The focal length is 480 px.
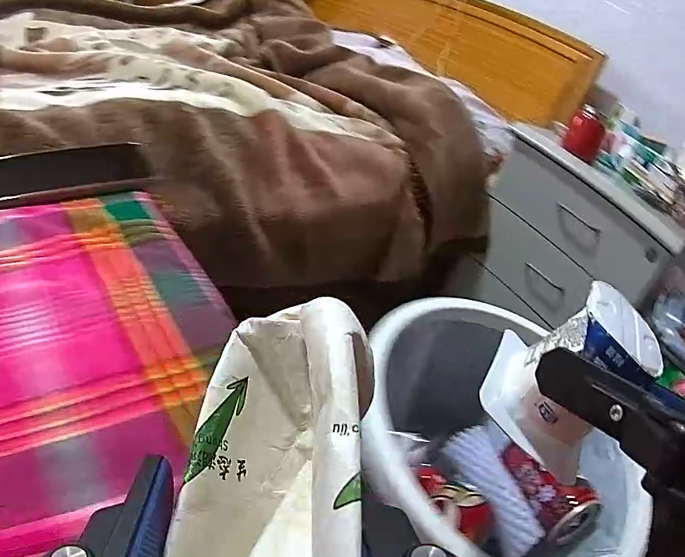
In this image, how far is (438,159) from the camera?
2.704 ft

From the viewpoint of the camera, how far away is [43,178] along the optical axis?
1.086 feet

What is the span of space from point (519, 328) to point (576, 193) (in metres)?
0.550

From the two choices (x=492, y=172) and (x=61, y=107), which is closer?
(x=61, y=107)

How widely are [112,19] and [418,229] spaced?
44.99 inches

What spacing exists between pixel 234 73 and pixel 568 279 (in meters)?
0.777

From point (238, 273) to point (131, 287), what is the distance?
0.385 metres

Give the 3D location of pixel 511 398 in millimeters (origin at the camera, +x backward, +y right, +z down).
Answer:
(-184, 71, 46)

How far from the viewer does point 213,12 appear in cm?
134.7

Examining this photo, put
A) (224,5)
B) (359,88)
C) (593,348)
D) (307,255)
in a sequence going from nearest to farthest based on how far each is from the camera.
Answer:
(593,348) < (307,255) < (359,88) < (224,5)

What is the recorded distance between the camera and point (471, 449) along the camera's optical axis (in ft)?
1.109

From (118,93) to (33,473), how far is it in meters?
0.619

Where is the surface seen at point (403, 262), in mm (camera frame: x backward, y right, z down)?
(-844, 108, -30)

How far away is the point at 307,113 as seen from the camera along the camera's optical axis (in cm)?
80.6

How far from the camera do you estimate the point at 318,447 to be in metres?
0.090

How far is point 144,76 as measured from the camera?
2.518 feet

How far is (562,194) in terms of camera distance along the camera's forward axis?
32.51 inches

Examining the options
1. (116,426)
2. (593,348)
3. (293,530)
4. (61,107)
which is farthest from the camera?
(61,107)

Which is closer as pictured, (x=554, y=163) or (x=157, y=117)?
(x=157, y=117)

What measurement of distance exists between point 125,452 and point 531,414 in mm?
178

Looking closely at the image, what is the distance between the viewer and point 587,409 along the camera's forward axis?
14.6 cm

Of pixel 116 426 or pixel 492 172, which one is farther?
pixel 492 172

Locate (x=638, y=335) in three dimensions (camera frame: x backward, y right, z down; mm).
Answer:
(-167, 121, 18)
